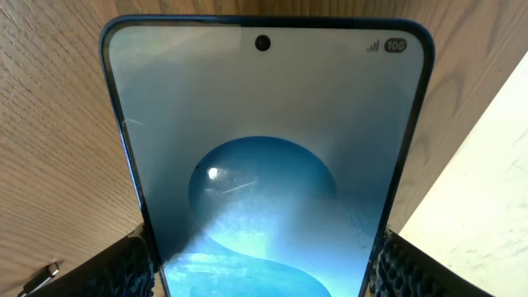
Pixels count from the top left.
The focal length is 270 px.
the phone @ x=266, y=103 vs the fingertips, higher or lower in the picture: Higher.
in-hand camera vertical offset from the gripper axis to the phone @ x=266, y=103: 5.2 cm up.
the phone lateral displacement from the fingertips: 0.1 cm right.
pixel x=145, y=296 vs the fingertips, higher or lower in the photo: Lower.
